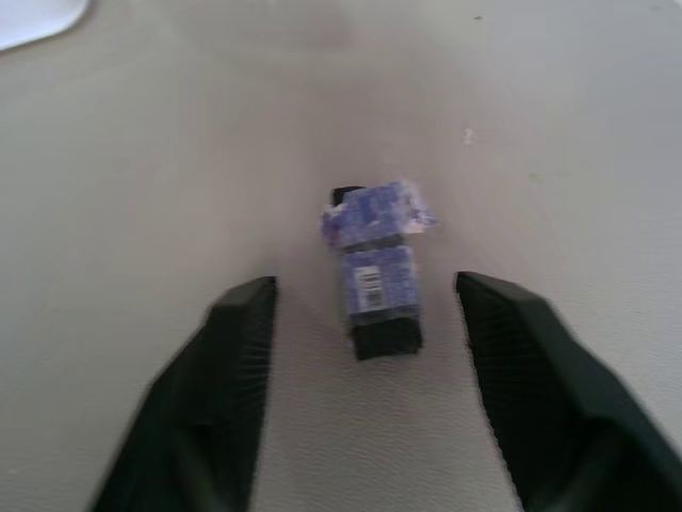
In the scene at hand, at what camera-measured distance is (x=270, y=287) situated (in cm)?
9.9

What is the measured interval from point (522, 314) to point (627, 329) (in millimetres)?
50

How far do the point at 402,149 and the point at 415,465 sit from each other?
81mm

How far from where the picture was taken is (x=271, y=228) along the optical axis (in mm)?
110

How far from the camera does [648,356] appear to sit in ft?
0.327

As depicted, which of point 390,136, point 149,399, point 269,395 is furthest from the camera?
point 390,136

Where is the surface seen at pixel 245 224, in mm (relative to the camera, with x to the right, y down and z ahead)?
(-24, -8, 110)

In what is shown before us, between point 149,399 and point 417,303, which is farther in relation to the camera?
point 417,303

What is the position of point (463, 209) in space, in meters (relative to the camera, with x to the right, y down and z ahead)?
(0.034, -0.012, 0.113)

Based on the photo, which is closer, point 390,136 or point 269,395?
point 269,395

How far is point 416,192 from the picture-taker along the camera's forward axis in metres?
0.113

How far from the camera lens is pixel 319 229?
0.111m

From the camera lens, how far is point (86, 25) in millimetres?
135

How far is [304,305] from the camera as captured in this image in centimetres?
10.3

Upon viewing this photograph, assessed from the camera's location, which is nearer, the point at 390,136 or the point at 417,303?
the point at 417,303

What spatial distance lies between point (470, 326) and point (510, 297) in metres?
0.017

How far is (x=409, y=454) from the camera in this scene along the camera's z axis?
0.087 m

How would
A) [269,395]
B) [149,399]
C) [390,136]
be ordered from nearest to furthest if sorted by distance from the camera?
[149,399], [269,395], [390,136]

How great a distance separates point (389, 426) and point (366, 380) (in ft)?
0.036

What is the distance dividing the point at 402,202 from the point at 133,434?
0.075 metres

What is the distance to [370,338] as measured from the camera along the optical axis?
0.306 ft

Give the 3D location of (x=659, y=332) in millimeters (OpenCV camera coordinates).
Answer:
(79, 19, 102)

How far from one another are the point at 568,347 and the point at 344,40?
4.49 inches
